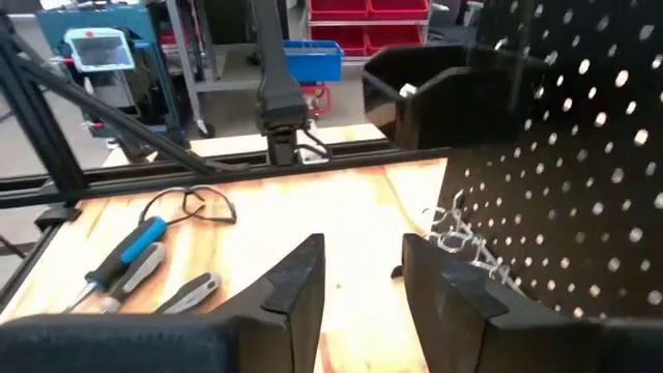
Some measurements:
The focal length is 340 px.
Which way, right or left, should a helper shove the black-handled screwdriver near <99, 279>, as seen by the camera, so the gap between it and the gripper shrinks? right
Turning the photo 90 degrees so its right edge becomes the bottom, would the black-handled screwdriver near <99, 279> be above or below the gripper? above
